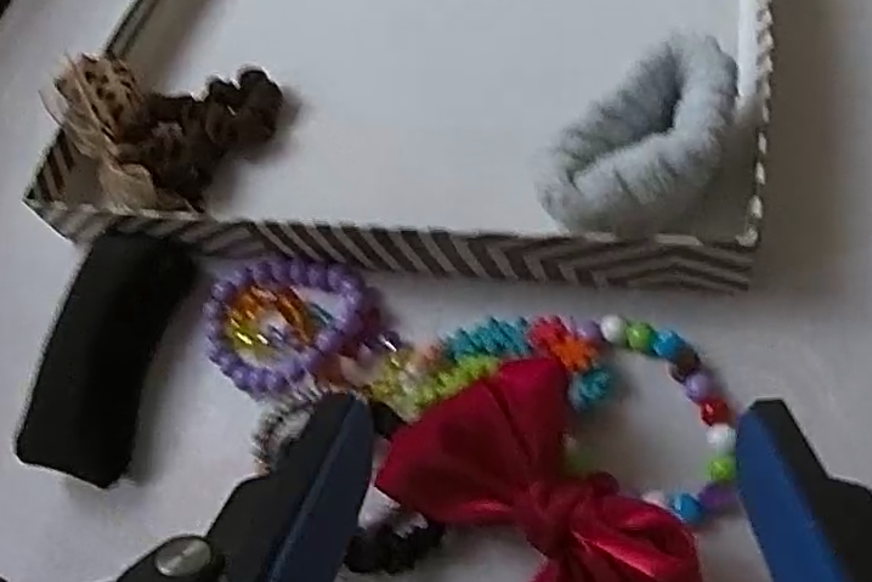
The actual length of the pale blue scrunchie located at 643,137 is close to 77 millimeters.
By my estimate, the red bow located at 582,544 is 189 millimeters from the camera.
Of the leopard-print bow located at 102,107 and the pale blue scrunchie located at 643,137, the one nearer the lens is the pale blue scrunchie.
Comparing how far the black clip located at 96,374 and the brown scrunchie located at 218,107 are from the camera, the farther is the brown scrunchie.
Relative to the camera, the striped-rim tray located at 460,247 sits at a depth of 243 millimeters.
Measured across, the pale blue scrunchie located at 643,137 comes to 47 millimeters.
